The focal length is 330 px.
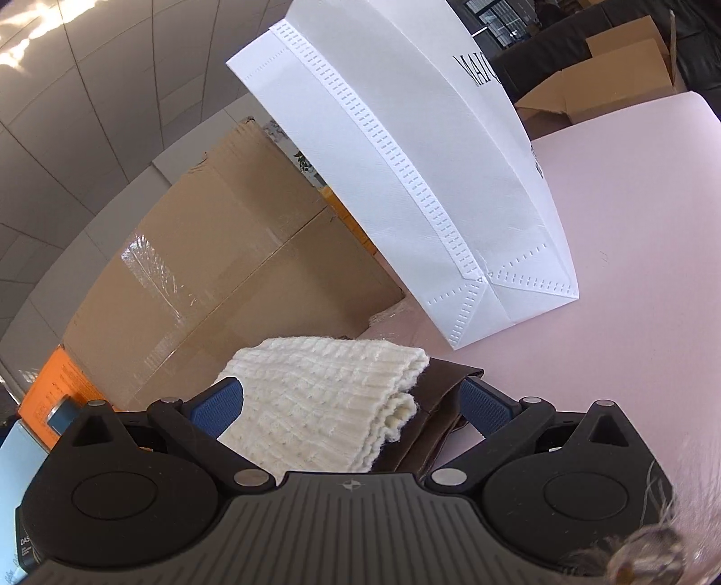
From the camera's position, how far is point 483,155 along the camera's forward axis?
0.545ft

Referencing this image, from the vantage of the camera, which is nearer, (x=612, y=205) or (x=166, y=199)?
(x=612, y=205)

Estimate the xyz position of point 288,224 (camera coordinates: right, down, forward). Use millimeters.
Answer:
(-65, -81, 351)

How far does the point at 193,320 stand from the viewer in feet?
1.20

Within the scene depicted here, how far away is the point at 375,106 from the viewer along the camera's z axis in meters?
0.17

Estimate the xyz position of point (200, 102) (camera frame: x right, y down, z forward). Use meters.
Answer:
(-1.732, -2.295, 3.152)

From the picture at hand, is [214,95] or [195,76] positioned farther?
[214,95]

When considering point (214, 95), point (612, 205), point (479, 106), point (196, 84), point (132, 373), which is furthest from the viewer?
point (214, 95)

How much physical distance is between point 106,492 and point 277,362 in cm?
25.4

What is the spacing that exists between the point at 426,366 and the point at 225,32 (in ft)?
11.20

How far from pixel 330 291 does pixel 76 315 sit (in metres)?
0.35

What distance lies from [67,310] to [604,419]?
4.58 m

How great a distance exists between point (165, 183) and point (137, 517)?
14.611ft

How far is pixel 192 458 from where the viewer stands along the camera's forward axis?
6.3cm

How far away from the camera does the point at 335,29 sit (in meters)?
0.15

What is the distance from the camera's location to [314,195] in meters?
0.35

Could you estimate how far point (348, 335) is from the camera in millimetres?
396

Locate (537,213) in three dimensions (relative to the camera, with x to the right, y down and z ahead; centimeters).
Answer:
(11.1, -5.1, 17.2)

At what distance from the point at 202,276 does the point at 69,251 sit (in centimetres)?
427.9

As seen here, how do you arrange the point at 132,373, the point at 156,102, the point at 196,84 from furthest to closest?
the point at 196,84 → the point at 156,102 → the point at 132,373

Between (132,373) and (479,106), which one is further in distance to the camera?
(132,373)

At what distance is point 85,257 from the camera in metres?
3.15

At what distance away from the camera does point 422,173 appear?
0.18m
